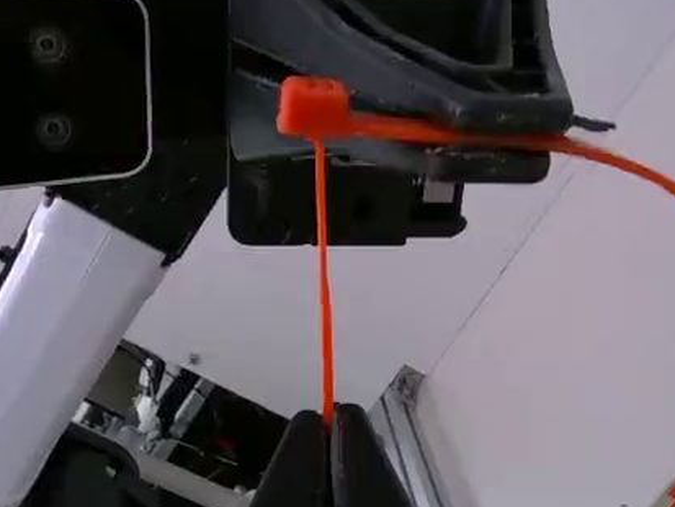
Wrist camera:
Operator: Check if the spot at (72, 123) is closer to camera than the spot at (500, 440). Return a boolean.
Robot: true
Operator: What distance separates the spot at (419, 15) from the camera, in cm?
Robot: ~12.8 cm
Operator: In terms of depth, which comes first from the camera: the spot at (77, 489) or the spot at (159, 424)?
Robot: the spot at (77, 489)
Operator: Estimate depth: the spot at (203, 404). In cm, please.
Robot: ~184.9 cm
Operator: Report the depth value at the spot at (221, 210). In cm, please.
Robot: ~80.6 cm
Operator: Please estimate how far the spot at (203, 404) lies from the spot at (419, 15). In cm, please.
Robot: ~182.9 cm
